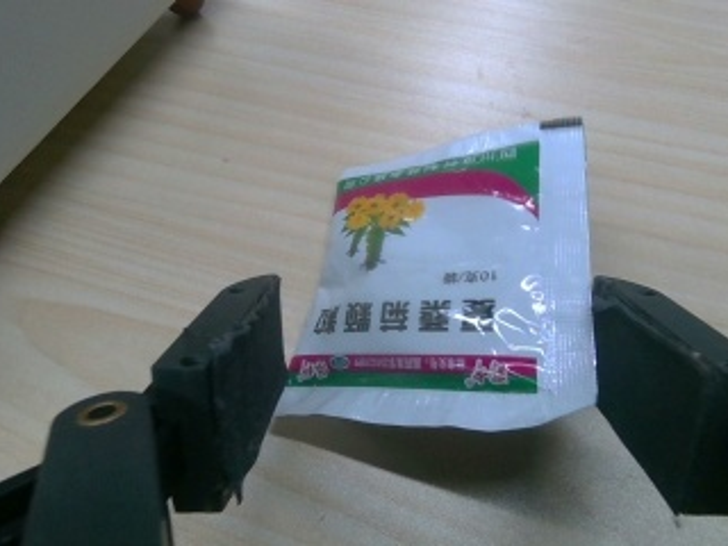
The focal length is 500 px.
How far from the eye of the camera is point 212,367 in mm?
68

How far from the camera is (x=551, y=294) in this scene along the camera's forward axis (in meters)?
0.090

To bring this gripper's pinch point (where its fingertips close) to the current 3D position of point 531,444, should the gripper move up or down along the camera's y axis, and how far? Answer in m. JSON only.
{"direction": "down", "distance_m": 0.031}

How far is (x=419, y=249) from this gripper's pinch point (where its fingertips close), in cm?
1.5

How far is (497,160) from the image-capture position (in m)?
0.118

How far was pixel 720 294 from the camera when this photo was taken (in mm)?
129

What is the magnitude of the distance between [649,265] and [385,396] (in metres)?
0.086

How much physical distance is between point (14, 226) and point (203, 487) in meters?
0.121

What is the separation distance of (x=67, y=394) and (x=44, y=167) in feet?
0.265

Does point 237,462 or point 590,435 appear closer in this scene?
point 237,462

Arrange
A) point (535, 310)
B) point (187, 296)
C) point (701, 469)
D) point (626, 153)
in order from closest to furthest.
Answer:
point (701, 469)
point (535, 310)
point (187, 296)
point (626, 153)

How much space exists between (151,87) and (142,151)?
0.032 m

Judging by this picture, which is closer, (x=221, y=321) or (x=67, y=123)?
(x=221, y=321)

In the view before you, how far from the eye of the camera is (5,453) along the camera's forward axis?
0.379ft

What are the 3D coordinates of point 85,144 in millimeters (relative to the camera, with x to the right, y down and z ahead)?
(-92, -42, 167)

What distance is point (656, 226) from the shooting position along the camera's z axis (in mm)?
141

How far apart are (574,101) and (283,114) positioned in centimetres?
10.2

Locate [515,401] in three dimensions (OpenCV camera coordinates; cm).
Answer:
(2.9, 2.5, 9.4)

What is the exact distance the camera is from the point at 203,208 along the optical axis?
151 millimetres

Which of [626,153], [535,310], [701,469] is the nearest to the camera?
[701,469]

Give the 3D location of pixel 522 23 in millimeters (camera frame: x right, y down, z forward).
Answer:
(64, -100, 195)

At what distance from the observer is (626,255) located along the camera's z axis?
13.6 cm

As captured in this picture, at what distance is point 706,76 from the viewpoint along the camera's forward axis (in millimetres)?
176

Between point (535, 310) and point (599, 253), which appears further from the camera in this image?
point (599, 253)

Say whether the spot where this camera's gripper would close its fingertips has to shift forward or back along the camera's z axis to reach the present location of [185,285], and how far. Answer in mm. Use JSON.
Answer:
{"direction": "forward", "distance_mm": 25}

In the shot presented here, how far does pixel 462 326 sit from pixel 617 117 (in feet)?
0.369

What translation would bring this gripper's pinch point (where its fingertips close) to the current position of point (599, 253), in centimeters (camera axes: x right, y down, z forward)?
(5.3, -1.4, 2.6)
